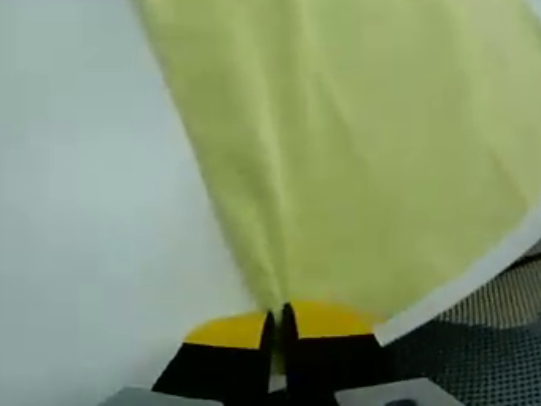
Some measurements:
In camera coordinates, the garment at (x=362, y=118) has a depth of 15.4 centimeters.
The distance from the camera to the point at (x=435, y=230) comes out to 15.1 centimeters.
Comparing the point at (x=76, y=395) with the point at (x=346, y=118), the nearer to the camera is the point at (x=76, y=395).
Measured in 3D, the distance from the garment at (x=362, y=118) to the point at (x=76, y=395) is 18.0 centimeters.
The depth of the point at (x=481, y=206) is 16.0 centimeters.
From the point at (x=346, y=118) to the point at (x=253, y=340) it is 10.6 centimeters.
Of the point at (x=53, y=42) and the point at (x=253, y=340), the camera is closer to the point at (x=253, y=340).
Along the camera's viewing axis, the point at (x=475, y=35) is 19.2 centimeters out.
